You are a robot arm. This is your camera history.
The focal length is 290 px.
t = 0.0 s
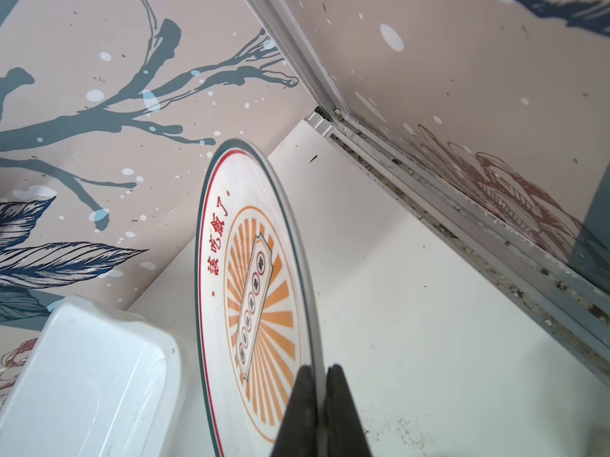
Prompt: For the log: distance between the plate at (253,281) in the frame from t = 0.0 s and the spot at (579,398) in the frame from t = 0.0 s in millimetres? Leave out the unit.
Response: 271

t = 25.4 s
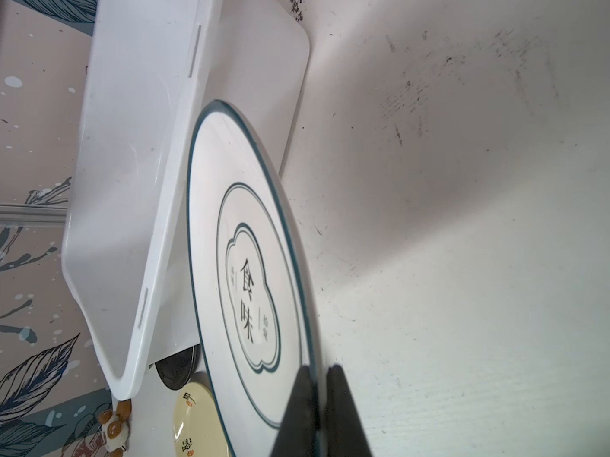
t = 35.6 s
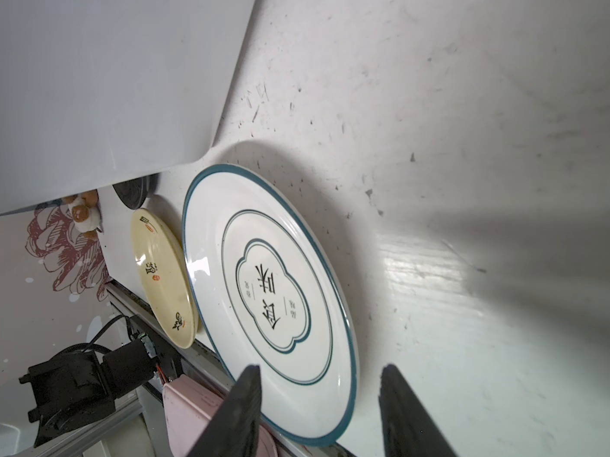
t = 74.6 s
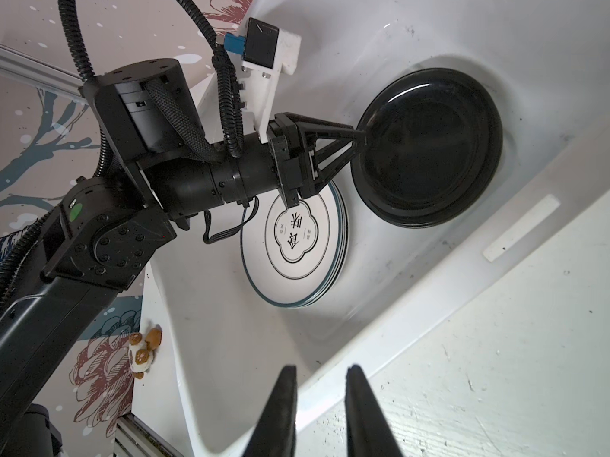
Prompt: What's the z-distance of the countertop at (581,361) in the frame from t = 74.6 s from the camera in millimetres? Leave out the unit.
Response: 215

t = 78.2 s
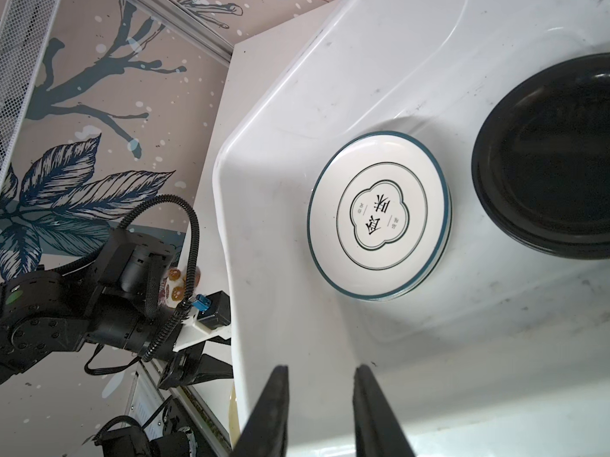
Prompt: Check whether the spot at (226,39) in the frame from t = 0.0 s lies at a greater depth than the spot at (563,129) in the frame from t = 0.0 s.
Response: Yes

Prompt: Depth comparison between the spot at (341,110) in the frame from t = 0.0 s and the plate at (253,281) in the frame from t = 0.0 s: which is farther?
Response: spot at (341,110) in the frame from t = 0.0 s

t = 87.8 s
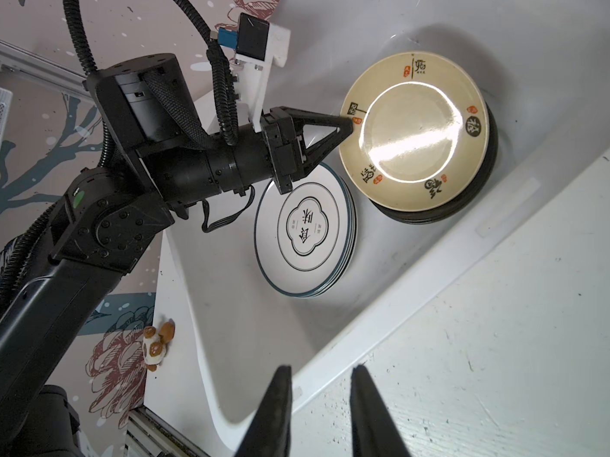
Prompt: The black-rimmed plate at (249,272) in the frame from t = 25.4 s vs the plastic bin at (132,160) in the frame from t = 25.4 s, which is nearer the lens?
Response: black-rimmed plate

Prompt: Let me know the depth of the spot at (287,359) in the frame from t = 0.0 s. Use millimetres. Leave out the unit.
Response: 130

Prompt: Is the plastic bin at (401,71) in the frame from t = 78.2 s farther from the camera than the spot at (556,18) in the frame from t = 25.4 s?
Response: Yes

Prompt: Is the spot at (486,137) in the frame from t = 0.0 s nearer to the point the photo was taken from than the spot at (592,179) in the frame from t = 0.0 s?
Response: No

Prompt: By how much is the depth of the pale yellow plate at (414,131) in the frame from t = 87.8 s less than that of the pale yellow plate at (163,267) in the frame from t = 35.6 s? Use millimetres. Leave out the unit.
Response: 63

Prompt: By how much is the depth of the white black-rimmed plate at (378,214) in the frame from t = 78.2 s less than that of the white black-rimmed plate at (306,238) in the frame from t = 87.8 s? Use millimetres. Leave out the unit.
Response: 79

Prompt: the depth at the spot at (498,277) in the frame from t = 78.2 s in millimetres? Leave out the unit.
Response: 260

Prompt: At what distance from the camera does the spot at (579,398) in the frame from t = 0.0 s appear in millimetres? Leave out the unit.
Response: 224

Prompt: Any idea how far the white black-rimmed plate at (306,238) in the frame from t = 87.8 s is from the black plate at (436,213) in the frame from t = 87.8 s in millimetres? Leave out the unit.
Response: 178

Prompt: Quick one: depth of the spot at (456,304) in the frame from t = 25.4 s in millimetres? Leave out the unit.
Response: 230

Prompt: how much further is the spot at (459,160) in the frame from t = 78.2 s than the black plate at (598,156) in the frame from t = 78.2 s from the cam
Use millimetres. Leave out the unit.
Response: 84

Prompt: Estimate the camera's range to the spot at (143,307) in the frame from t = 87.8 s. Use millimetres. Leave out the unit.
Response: 810

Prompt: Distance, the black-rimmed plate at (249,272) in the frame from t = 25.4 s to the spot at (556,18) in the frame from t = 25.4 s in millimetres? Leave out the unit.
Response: 261

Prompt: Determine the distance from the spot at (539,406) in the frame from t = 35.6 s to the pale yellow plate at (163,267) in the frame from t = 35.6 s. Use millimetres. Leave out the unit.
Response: 358

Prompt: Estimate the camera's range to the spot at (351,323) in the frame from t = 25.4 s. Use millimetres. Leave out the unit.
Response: 295

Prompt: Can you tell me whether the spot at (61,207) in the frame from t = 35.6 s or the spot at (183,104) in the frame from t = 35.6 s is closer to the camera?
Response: spot at (183,104) in the frame from t = 35.6 s

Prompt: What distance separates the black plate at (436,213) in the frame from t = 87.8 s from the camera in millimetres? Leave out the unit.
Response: 293

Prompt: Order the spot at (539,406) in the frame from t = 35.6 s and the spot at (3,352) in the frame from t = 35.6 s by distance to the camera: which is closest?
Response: spot at (539,406) in the frame from t = 35.6 s

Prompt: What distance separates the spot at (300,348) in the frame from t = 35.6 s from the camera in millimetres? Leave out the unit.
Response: 192

